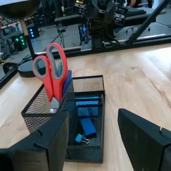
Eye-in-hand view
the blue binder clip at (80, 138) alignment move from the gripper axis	7 mm to the left and 130 mm down
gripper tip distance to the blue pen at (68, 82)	174 mm
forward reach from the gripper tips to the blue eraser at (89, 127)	162 mm
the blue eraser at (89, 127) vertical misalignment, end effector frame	123 mm down
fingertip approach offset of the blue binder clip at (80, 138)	137 mm
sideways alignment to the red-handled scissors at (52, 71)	57 mm to the left
